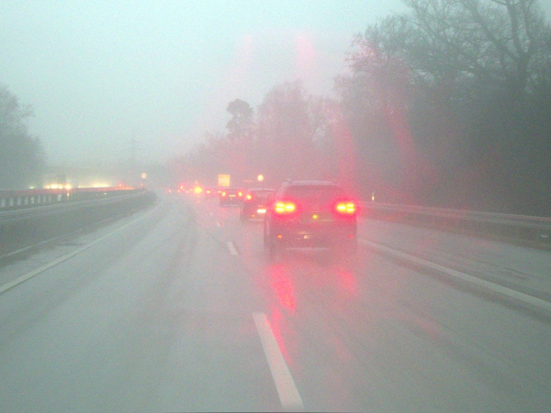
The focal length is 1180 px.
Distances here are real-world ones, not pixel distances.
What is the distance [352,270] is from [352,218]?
3.36ft

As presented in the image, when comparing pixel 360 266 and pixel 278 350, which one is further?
pixel 360 266

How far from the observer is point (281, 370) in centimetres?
992

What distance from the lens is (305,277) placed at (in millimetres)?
23444

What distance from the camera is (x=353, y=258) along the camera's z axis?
925 inches

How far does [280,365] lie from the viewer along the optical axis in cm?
1011

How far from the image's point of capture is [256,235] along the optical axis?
23.6 m

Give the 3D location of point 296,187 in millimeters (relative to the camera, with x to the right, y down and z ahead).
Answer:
(422, -379, 23499)

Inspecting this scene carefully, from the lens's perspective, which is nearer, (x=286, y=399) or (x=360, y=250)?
(x=286, y=399)

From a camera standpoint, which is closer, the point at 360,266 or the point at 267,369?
the point at 267,369

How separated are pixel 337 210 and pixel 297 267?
139 centimetres

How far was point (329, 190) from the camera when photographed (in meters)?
23.5

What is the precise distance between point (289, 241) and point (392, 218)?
2097mm

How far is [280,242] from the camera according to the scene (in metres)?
23.6

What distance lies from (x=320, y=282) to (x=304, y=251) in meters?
0.71

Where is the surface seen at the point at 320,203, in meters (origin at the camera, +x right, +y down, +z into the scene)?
(0.90, -0.06, 23.41)

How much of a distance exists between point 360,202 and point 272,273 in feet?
7.36

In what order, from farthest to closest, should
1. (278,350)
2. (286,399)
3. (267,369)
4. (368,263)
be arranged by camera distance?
1. (368,263)
2. (278,350)
3. (267,369)
4. (286,399)

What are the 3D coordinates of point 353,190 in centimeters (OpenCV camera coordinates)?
(154, -32, 2346)

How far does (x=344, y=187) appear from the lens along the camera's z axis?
23.5 meters

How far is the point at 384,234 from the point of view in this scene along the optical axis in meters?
23.4

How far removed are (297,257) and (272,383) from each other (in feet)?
47.1

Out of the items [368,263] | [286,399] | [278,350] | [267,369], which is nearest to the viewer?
[286,399]
